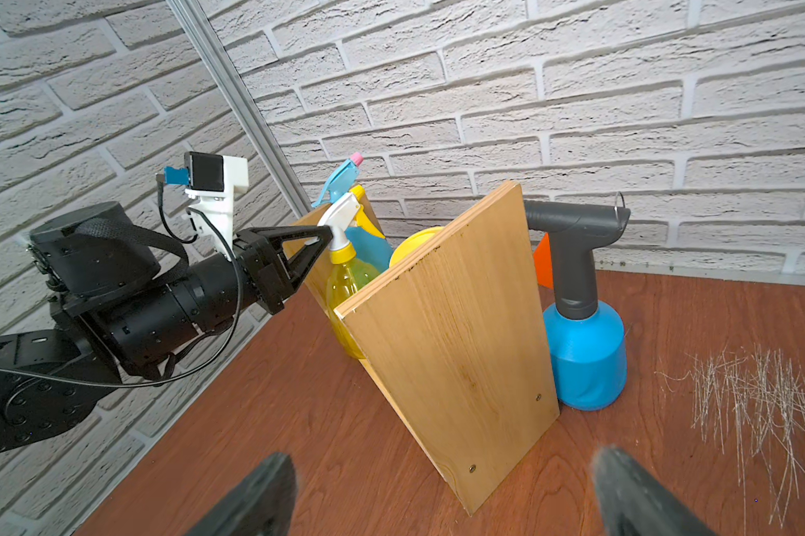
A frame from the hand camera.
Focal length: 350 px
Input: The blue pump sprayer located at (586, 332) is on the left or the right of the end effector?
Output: right
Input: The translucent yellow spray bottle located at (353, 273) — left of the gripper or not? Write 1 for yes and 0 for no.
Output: 1
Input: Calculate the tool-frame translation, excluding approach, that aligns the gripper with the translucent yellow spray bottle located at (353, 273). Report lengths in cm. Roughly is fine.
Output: 12 to the left / 11 down
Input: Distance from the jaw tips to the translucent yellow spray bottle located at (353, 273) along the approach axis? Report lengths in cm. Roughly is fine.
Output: 32
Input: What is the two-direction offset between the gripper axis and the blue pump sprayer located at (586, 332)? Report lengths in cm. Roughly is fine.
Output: 14 to the right / 13 down
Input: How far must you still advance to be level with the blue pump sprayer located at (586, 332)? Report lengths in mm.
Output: 239
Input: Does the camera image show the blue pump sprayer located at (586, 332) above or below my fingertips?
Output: above
